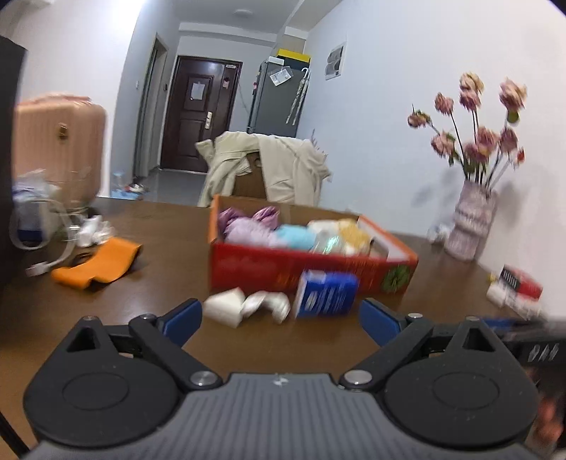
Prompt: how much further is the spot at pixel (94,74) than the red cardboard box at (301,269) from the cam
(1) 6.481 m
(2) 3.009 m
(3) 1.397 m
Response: 3

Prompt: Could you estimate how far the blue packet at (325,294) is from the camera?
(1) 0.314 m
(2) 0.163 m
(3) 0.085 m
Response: 1

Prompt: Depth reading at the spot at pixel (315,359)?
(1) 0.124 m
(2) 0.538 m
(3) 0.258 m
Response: 3

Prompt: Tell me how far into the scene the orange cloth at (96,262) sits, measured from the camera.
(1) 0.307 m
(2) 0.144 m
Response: 1

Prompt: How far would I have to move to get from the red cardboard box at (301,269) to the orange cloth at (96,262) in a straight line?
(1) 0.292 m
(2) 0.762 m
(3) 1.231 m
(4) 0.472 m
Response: 1

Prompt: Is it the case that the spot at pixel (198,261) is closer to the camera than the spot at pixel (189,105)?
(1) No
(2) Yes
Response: 2

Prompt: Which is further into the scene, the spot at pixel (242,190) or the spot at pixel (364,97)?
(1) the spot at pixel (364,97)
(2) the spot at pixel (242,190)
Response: 1

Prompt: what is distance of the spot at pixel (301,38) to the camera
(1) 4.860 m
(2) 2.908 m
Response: 2

